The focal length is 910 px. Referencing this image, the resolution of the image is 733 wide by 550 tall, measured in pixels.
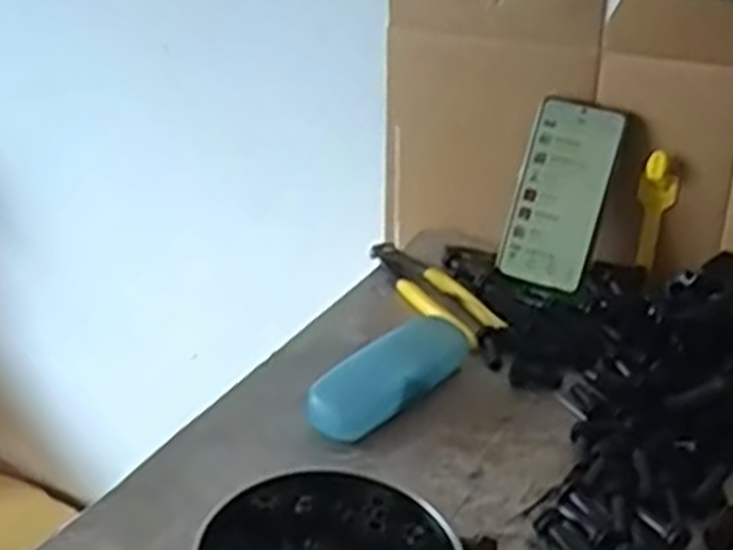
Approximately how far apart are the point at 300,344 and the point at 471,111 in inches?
12.31

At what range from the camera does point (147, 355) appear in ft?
6.943

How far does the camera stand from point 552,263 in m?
0.810

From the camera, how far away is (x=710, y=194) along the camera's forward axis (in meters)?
0.783

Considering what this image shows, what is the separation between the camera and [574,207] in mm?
803

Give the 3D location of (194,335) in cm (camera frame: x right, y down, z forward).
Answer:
(-40.7, 14.2, 215.9)

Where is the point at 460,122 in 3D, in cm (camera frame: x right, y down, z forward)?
(9.1, -14.8, 88.9)

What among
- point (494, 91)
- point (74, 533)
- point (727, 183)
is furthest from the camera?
point (494, 91)

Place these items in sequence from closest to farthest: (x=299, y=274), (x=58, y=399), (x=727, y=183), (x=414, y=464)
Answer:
1. (x=414, y=464)
2. (x=727, y=183)
3. (x=58, y=399)
4. (x=299, y=274)

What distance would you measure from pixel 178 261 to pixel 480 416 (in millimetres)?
1599

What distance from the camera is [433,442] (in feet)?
2.014

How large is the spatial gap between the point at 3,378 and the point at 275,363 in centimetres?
127.5

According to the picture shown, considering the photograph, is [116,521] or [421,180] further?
[421,180]

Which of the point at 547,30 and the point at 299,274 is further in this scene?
the point at 299,274

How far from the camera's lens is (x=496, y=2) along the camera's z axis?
0.813 m

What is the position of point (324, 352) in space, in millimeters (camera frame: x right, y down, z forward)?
(-33, 60, 705)

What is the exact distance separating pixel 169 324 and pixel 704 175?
156.5 cm

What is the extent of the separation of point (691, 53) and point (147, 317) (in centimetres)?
159.7

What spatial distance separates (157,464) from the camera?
0.569 meters

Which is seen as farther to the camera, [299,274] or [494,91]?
[299,274]

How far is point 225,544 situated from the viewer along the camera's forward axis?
49.1cm

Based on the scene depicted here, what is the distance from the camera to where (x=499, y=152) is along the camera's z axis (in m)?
0.897

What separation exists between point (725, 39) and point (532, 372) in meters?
0.304
